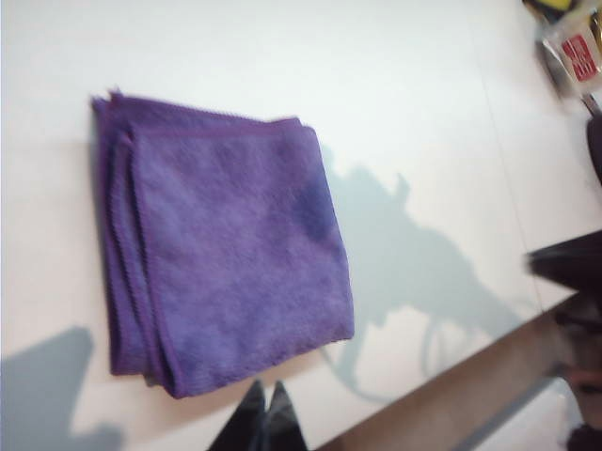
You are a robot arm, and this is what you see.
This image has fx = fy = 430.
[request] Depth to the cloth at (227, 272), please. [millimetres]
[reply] 252 mm
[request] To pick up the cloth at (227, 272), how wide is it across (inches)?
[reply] 5.7 in
